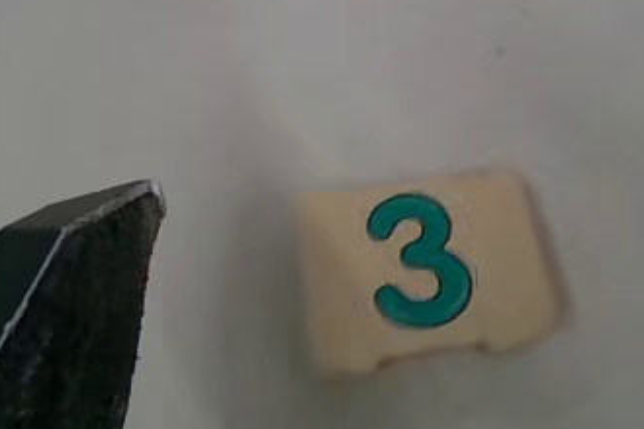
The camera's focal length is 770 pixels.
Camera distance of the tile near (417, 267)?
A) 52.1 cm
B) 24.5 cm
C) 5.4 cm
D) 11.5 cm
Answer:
D) 11.5 cm
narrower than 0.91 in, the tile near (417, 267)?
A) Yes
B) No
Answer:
B) No
